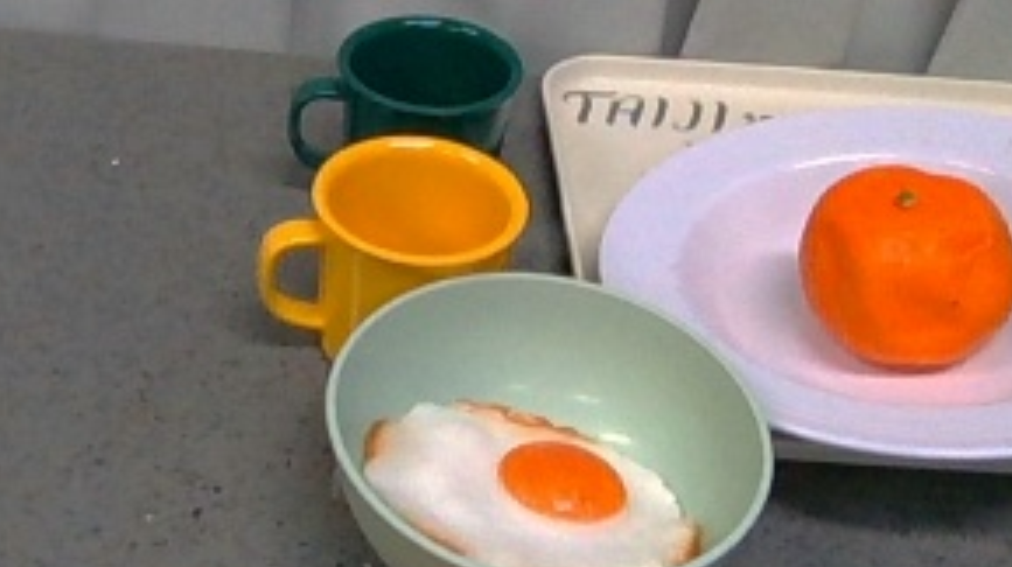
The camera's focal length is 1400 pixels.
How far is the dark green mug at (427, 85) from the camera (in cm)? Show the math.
True size ~ 9.5 cm
Edge pixels: (292, 96), (519, 78)
Apparent size = sqrt((519 - 292)**2 + (96 - 78)**2) = 228 px
Distance = focal length * true size / apparent size = 1400 * 9.5 / 228 = 58.3 cm
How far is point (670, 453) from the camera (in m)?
0.452
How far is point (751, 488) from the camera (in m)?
0.407
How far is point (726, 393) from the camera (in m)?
0.438
